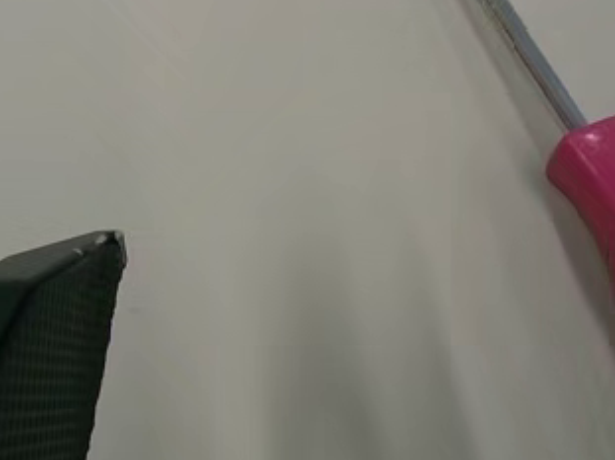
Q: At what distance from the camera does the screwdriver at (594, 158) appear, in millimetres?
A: approx. 159 millimeters
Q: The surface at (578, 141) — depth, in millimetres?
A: approx. 161 millimeters
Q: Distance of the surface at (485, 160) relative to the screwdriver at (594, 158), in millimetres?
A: approx. 24 millimeters
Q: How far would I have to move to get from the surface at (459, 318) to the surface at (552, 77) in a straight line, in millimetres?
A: approx. 61 millimeters
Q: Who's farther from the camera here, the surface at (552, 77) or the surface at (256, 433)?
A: the surface at (552, 77)
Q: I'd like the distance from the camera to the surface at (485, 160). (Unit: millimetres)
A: approx. 174 millimeters
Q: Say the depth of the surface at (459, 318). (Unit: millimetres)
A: approx. 160 millimeters
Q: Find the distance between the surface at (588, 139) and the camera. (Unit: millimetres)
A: approx. 160 millimeters
